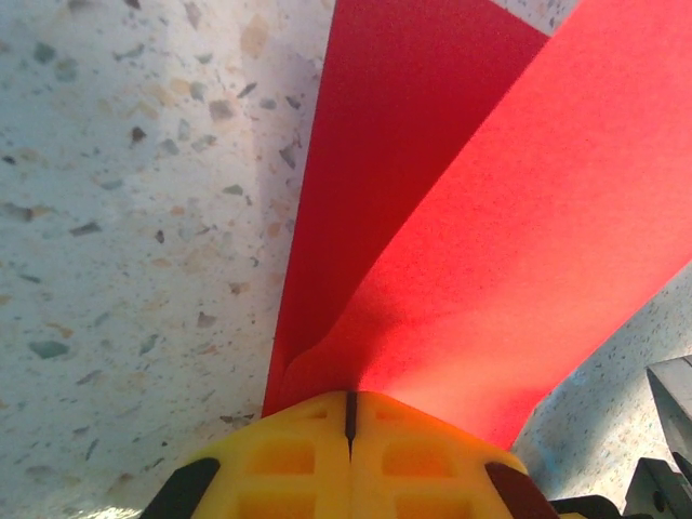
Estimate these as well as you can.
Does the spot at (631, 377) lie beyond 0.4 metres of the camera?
No.
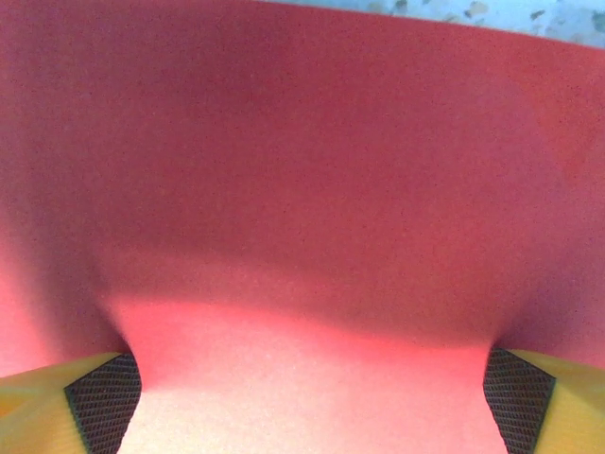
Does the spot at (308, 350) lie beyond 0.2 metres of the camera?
No.
